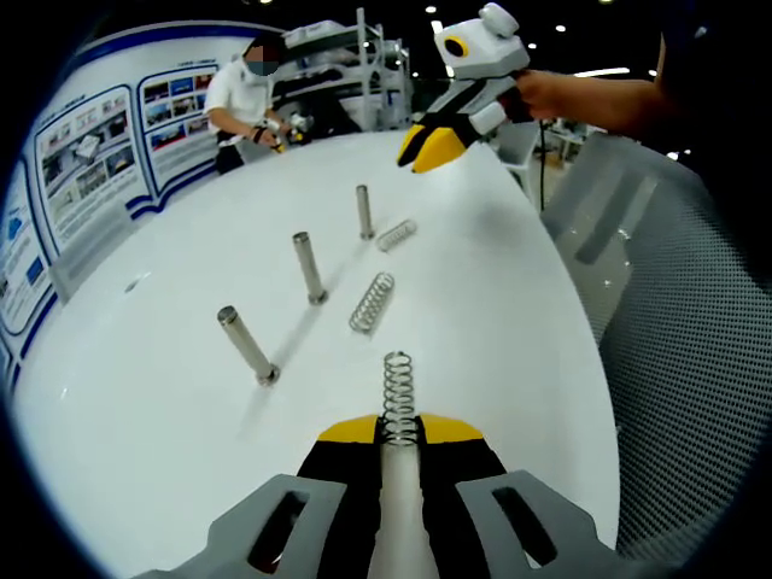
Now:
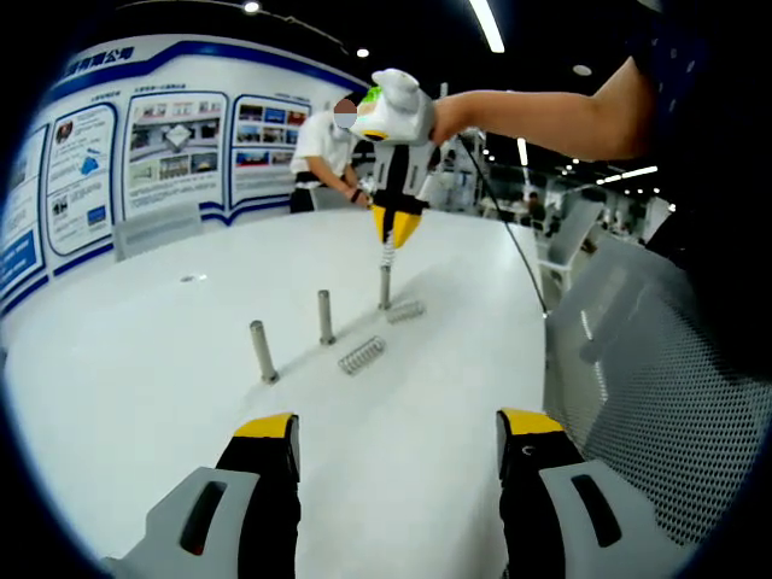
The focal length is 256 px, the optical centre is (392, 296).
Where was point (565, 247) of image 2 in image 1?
[516, 147]
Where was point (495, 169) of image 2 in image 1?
[419, 84]
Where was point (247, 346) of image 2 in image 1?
[225, 345]
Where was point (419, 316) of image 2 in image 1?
[412, 235]
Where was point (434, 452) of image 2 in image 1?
[511, 399]
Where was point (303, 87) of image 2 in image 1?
[206, 49]
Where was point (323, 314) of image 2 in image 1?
[306, 264]
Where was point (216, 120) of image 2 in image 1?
[122, 113]
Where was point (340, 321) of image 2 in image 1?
[326, 268]
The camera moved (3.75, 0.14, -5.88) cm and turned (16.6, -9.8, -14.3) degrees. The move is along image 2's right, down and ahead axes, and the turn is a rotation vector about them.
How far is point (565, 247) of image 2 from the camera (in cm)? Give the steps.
Match in image 1: (516, 147)
Lens distortion: too large to triangulate
Estimated depth ≈ 101.7 cm
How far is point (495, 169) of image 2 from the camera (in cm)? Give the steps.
Match in image 1: (419, 84)
Lens distortion: too large to triangulate
Estimated depth ≈ 439.6 cm
